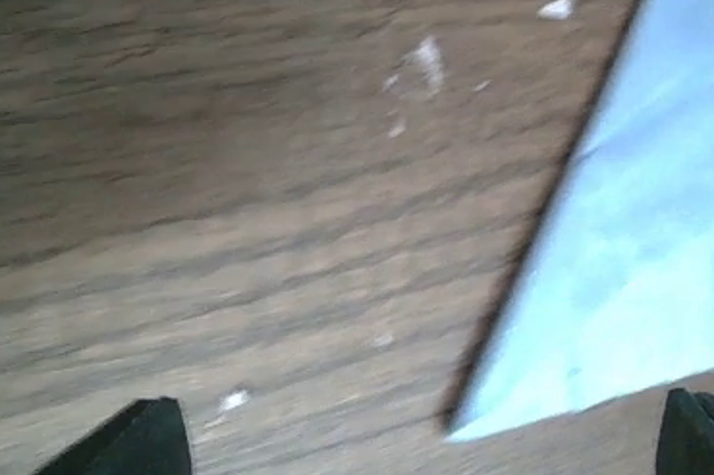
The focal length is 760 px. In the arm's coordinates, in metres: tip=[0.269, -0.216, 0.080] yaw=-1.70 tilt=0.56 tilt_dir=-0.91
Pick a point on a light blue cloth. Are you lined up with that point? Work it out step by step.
Light blue cloth: pixel (711, 159)
Spot straight below the gripper: (287, 312)
Gap right in the image ≈ 0.118 m
Gap up in the image ≈ 0.029 m
Image right, in the arm's axes = (cos(yaw), sin(yaw)) = (cos(-1.70), sin(-1.70)) = (-0.129, -0.992)
Image up, in the arm's axes = (-sin(yaw), cos(yaw)) = (0.992, -0.129)
Move = gap right · image right + gap up · image up = 0.118 · (-0.129, -0.992) + 0.029 · (0.992, -0.129) = (0.014, -0.121) m
Target = tip + move = (0.269, -0.216) + (0.014, -0.121) = (0.283, -0.337) m
Distance to move = √(0.014² + (-0.121)²) = 0.122 m
Lined up (within 0.02 m)? 0.122 ≥ 0.02, so no
